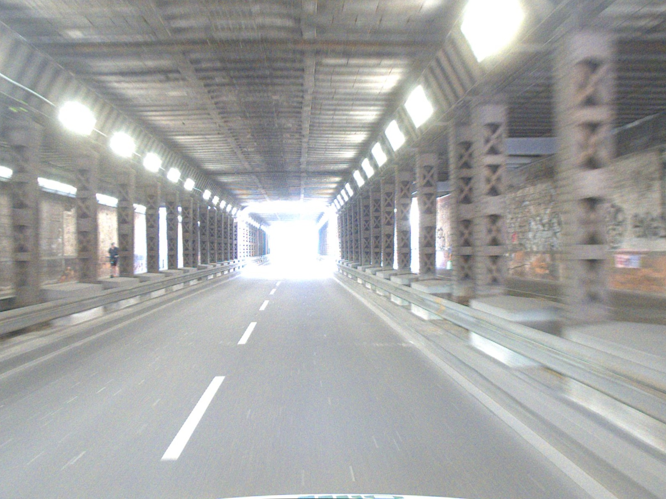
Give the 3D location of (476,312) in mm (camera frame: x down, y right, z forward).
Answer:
(821, 1936, 9154)

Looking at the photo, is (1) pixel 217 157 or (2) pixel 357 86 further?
(1) pixel 217 157

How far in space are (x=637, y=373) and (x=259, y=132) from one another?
1610cm

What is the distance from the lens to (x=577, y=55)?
676 cm

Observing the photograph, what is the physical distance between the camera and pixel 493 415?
6525 mm

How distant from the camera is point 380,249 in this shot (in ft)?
84.8

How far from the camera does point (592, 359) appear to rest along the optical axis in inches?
222

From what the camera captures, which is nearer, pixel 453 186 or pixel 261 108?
pixel 453 186

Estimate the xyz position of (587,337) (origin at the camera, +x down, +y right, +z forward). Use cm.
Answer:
(72, 219, 585)

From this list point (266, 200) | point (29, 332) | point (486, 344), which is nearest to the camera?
point (486, 344)

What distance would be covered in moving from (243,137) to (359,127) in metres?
3.79

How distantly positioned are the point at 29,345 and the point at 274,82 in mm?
6819

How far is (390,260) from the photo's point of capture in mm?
22344

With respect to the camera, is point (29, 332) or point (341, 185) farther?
point (341, 185)

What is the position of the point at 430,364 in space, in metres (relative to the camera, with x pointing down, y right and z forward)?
(1.50, 1.33, 9.25)

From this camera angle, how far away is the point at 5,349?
9.76 metres

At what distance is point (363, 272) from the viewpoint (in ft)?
84.6

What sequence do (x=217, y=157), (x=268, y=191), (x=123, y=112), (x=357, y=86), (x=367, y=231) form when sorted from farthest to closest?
(x=268, y=191) → (x=367, y=231) → (x=217, y=157) → (x=123, y=112) → (x=357, y=86)

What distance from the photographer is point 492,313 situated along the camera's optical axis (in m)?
8.67

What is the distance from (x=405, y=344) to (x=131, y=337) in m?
5.00

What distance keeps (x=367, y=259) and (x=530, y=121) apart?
12440mm

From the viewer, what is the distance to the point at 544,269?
24899 mm

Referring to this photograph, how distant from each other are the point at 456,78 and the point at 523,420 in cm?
682
